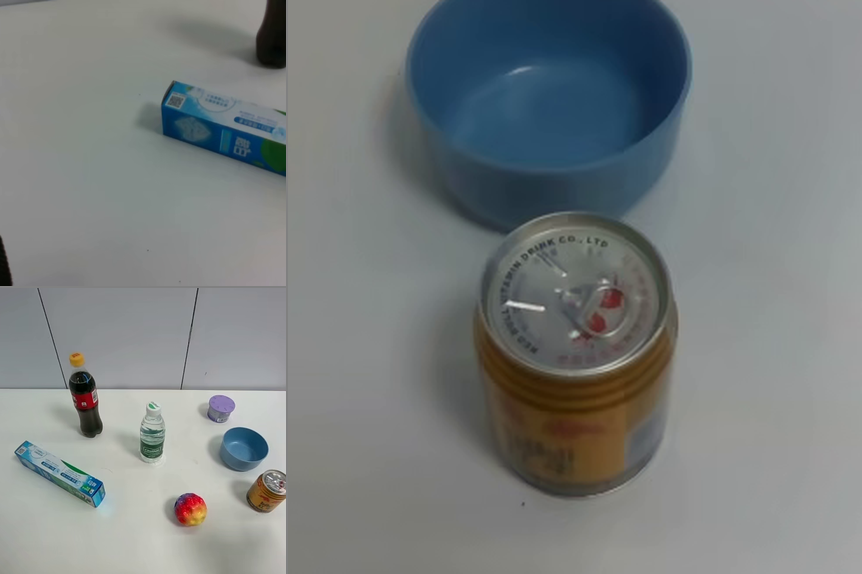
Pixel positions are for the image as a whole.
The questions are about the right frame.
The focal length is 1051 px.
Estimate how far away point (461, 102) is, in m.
0.473
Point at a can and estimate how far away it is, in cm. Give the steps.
Pixel: (577, 380)
Edge pixels: (474, 340), (670, 368)
Span in pixels = √((670 - 474)² + (368 - 340)²) = 198 px
Real span ≈ 6.1 cm
Distance = focal length · real span / span in pixels = 1051 · 6.1 / 198 = 32.4 cm
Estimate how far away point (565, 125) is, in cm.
47.5
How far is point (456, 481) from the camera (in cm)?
37.9
